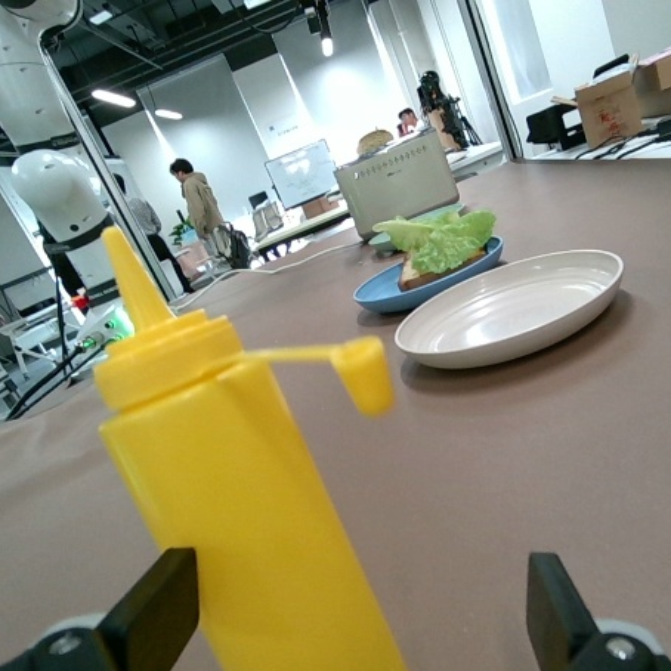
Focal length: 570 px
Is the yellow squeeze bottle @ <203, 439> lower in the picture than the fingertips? No.
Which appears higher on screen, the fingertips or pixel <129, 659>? In the picture, the fingertips appear higher than pixel <129, 659>.
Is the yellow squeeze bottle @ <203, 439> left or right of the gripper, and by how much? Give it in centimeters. Close to 3.4 centimeters left.
